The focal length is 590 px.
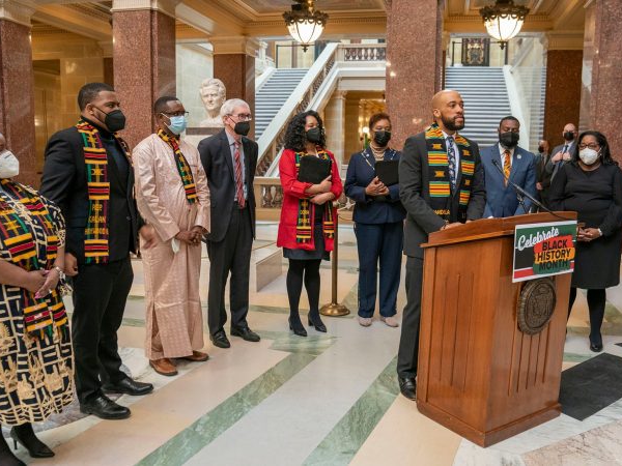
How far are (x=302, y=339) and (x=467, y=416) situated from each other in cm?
189

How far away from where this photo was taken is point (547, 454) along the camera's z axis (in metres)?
2.86

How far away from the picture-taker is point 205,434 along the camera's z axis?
3076 mm

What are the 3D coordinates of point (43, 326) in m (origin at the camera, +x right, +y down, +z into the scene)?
(-1.19, 0.42, 2.68)

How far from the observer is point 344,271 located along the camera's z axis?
23.7ft

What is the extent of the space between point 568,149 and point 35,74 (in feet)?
49.7

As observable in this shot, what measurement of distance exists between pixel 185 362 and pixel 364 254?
1766mm

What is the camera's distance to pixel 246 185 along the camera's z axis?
453 cm

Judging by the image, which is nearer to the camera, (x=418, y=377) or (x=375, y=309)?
(x=418, y=377)

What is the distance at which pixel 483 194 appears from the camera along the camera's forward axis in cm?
375

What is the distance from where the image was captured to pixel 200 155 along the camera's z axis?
4.39m

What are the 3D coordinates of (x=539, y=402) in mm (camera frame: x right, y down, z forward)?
(1238, 918, 3155)

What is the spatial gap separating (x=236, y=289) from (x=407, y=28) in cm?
406

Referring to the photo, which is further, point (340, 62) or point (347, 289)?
point (340, 62)

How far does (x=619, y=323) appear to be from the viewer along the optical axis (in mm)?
5178

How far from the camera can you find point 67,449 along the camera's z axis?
293 cm

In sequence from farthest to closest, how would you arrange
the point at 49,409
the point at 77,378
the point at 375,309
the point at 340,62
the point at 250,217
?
1. the point at 340,62
2. the point at 375,309
3. the point at 250,217
4. the point at 77,378
5. the point at 49,409

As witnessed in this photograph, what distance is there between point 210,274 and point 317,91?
51.3 feet

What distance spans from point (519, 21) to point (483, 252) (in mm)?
6049

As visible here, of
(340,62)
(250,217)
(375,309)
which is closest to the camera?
(250,217)

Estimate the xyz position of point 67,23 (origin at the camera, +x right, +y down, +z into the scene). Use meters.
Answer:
(-4.83, -4.17, 11.95)

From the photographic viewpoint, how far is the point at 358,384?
375 cm

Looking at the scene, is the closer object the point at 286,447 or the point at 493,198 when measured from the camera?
the point at 286,447
